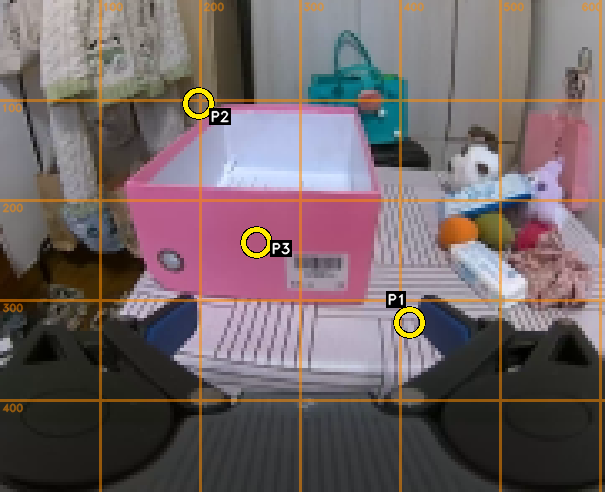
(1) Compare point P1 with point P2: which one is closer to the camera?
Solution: point P1
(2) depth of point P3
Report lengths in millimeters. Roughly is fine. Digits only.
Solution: 266
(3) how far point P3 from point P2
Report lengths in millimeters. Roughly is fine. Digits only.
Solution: 1136
